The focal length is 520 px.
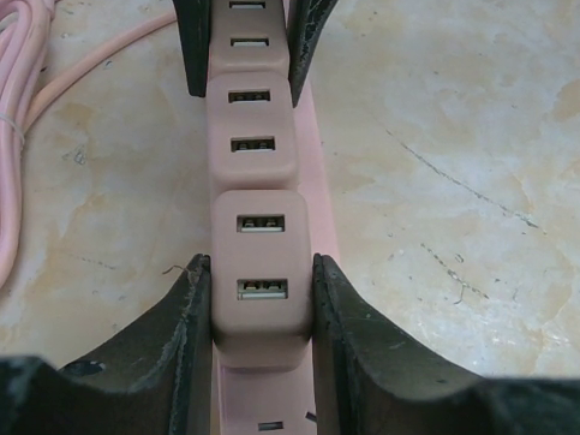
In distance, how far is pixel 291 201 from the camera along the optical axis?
0.448 feet

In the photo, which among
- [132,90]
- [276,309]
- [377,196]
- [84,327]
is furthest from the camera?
[132,90]

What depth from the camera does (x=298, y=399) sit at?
16.5 centimetres

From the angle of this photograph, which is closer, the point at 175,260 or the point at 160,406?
the point at 160,406

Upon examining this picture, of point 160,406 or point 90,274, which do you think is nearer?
point 160,406

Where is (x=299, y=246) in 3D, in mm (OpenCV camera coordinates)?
(2, 7, 130)

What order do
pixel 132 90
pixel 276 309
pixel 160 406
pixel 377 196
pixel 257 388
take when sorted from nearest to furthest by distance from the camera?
pixel 160 406 → pixel 276 309 → pixel 257 388 → pixel 377 196 → pixel 132 90

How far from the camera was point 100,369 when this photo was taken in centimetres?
7.1

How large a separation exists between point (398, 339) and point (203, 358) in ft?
0.121

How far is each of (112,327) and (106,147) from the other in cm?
8.7

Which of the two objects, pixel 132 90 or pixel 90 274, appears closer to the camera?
pixel 90 274

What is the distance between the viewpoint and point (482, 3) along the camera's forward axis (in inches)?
11.01

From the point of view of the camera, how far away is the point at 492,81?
254 millimetres

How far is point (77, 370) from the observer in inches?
2.76

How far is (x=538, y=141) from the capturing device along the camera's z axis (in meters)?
0.238

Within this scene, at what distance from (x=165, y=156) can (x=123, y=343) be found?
0.524 feet

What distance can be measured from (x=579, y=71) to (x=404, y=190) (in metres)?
0.114

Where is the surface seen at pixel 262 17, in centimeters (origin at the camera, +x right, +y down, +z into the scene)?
(-0.9, -6.6, 16.9)

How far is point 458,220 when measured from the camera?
8.62 inches

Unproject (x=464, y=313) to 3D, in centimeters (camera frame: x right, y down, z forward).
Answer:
(6.6, 3.6, 20.1)

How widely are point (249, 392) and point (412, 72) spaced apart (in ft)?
0.568

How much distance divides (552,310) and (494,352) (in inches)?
1.17

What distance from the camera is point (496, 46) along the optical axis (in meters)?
0.265
